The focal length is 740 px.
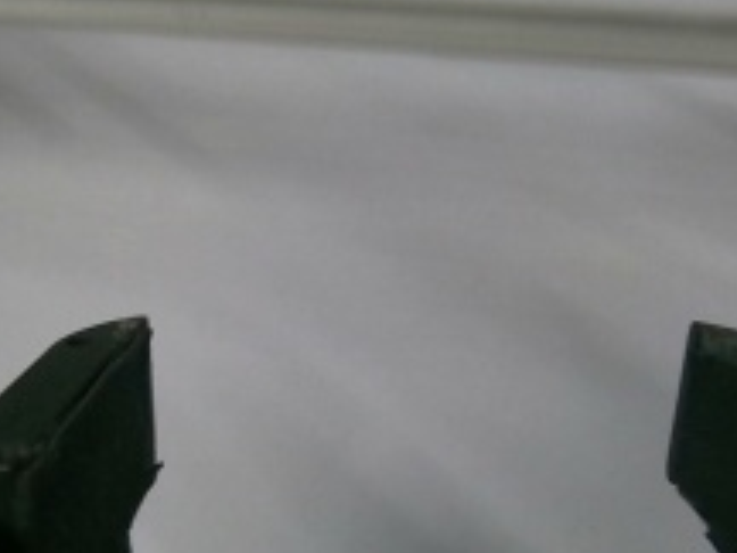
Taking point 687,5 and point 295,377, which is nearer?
point 295,377

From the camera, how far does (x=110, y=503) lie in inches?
3.14

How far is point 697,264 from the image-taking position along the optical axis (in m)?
0.172

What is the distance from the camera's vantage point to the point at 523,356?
0.538 ft

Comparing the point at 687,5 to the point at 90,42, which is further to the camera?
the point at 90,42

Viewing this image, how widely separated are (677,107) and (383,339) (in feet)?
0.332

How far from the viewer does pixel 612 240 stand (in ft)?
0.585

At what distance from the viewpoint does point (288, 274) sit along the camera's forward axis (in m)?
0.183

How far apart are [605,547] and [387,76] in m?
0.140

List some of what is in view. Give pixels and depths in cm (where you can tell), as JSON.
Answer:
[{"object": "bare sheet", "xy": [387, 411], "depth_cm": 16.0}, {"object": "hanger", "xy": [336, 11]}]

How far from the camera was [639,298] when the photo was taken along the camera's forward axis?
6.65 inches

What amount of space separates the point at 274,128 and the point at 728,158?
11.9 centimetres

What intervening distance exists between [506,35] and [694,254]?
0.275 feet

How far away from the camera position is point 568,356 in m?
0.163

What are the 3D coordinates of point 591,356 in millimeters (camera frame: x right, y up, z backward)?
(48, -17, -162)

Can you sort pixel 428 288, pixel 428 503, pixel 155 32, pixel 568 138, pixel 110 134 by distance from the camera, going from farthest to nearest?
pixel 155 32 → pixel 110 134 → pixel 568 138 → pixel 428 288 → pixel 428 503

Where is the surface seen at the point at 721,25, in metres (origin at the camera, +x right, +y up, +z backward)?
(0.094, 0.067, -0.204)

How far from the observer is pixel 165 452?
0.526 ft
